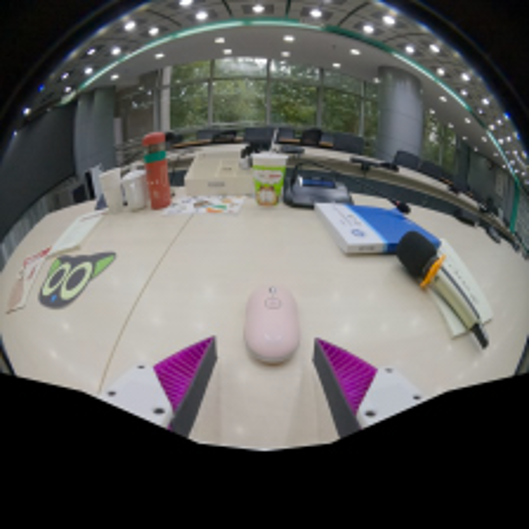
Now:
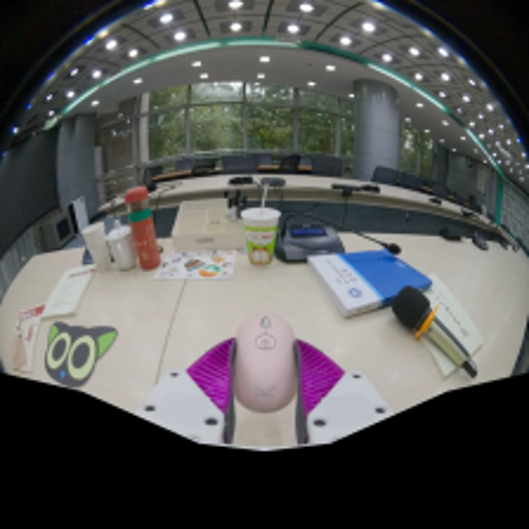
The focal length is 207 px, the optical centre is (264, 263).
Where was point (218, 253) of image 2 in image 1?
[227, 197]
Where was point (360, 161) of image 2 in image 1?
[382, 144]
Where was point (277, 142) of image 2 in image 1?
[301, 120]
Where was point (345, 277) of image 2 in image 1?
[350, 221]
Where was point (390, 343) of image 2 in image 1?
[394, 287]
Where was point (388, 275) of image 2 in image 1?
[395, 227]
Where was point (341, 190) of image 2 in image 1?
[359, 164]
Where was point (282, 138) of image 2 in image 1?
[306, 116]
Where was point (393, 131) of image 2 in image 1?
[416, 119]
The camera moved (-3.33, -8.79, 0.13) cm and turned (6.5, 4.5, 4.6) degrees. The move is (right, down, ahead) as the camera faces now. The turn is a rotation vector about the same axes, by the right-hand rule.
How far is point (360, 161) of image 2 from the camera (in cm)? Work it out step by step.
Same point in image 1: (382, 144)
Lens distortion: too large to triangulate
Depth ≈ 343.8 cm
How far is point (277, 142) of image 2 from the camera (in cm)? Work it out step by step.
Same point in image 1: (301, 120)
Lens distortion: too large to triangulate
Depth ≈ 454.3 cm
